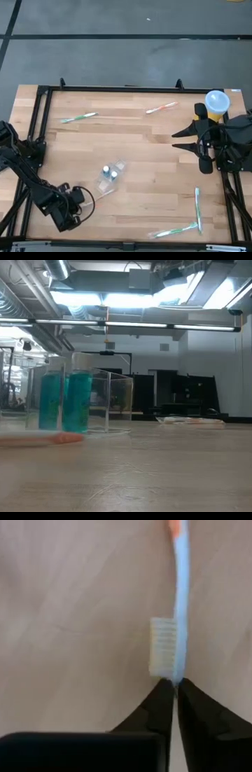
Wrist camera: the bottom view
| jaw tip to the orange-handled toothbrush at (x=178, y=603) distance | 4.1 cm |
